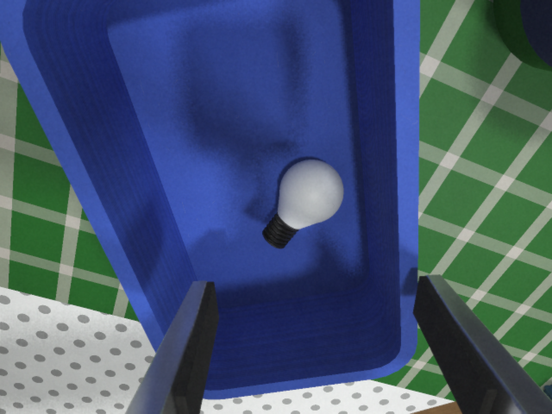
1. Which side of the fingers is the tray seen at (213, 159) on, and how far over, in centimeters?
3.8cm left
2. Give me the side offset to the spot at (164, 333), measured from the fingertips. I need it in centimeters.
5.3cm left
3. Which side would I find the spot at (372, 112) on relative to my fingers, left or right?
right
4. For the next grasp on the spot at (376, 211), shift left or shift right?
right
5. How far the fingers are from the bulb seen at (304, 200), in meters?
around 0.034m
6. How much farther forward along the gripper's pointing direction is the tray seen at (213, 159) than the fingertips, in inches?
around 2.0in
